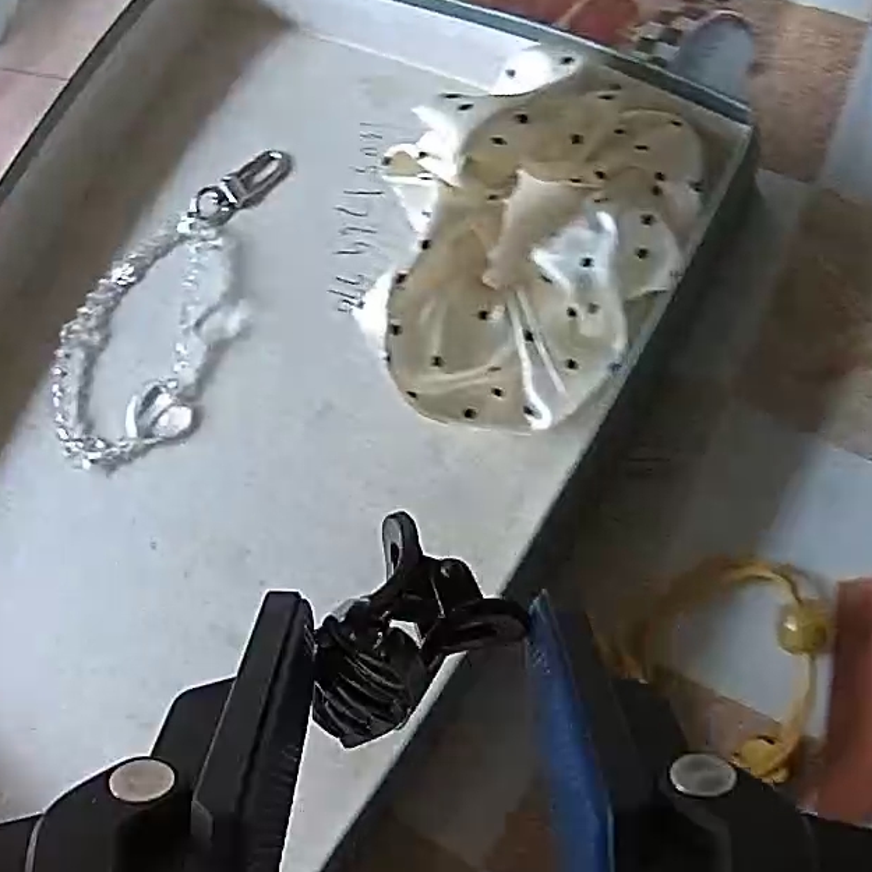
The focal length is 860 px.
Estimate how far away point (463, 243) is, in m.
0.20
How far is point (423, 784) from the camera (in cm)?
20.0
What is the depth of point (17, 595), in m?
0.25
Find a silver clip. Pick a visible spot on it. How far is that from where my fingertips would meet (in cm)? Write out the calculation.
Where the fingertips would meet: pixel (423, 638), depth ≈ 12.9 cm
Silver clip: pixel (247, 183), depth ≈ 26.2 cm
Forward = object depth − fingertip depth = 26.2 − 12.9 = 13.3 cm
Right of the fingertips ≈ -5.4 cm
Down from the fingertips ≈ -10.5 cm
Total distance = √(forward² + right² + down²) = √(13.3² + (-5.4)² + (-10.5)²) = 17.8 cm
